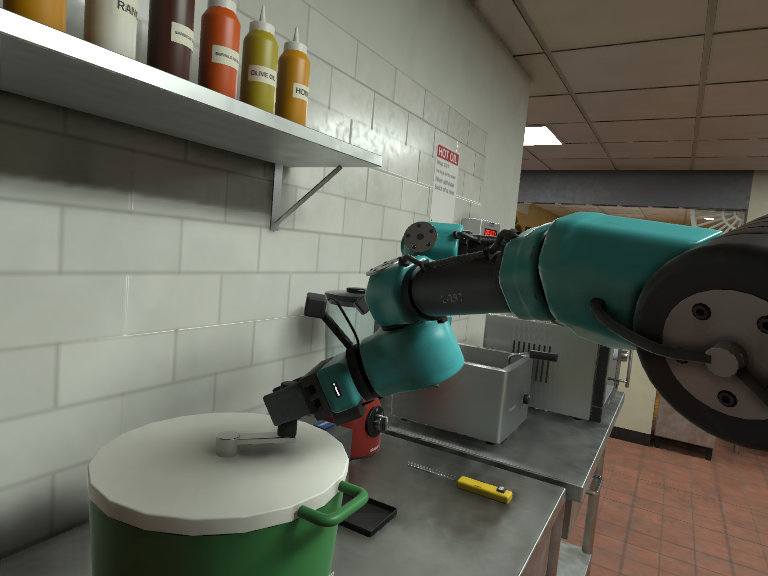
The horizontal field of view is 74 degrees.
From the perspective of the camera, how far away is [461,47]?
6.047ft

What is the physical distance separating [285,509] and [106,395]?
1.569ft

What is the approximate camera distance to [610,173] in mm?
4890

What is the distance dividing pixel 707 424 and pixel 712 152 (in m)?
4.392

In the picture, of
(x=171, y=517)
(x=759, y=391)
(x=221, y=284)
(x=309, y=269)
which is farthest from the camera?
(x=309, y=269)

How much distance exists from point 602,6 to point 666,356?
6.470 feet

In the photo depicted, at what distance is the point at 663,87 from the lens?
256.9 cm

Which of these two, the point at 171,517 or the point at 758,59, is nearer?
the point at 171,517

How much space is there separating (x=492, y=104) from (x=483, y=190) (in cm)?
36.9

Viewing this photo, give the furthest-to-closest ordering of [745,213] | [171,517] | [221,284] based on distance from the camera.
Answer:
[745,213] → [221,284] → [171,517]

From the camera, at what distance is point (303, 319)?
1.234 meters

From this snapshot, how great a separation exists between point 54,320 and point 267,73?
0.500 m

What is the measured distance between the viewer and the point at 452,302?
0.467 meters

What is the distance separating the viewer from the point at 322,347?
4.316 feet

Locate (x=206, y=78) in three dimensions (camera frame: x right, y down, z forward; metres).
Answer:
(-0.263, -0.311, 0.750)

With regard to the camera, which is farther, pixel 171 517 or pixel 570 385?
pixel 570 385

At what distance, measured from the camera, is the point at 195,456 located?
594 millimetres

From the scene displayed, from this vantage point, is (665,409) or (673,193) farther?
(673,193)

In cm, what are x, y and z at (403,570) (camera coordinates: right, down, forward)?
(2.9, 42.5, 76.1)

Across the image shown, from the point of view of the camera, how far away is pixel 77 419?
2.568 ft

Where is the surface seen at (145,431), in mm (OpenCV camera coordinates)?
(-308, 185, 653)

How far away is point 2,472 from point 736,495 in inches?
153.24

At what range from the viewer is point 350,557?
2.564ft
